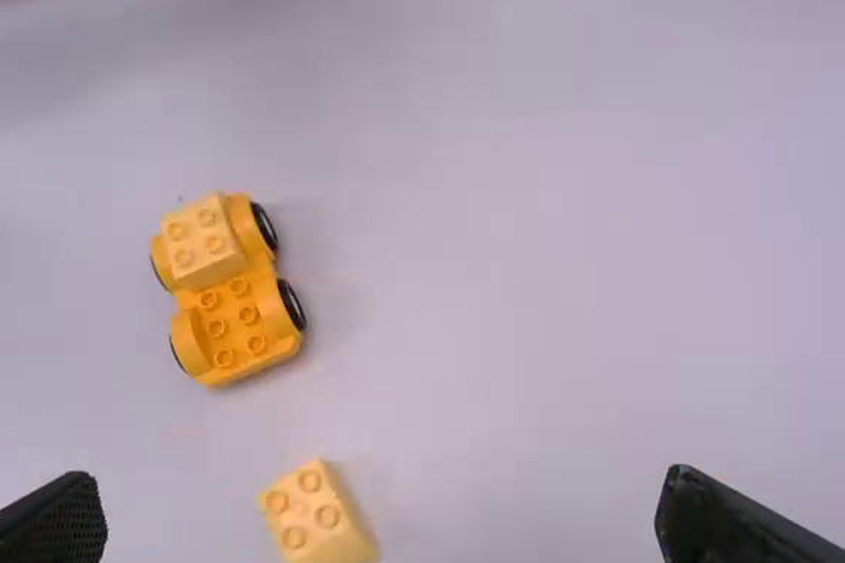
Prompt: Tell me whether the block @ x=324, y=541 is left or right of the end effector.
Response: Left.

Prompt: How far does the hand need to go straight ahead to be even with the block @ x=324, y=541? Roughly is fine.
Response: Roughly 4 in.

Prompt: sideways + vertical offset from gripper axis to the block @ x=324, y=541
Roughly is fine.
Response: 1 in left / 5 in down.

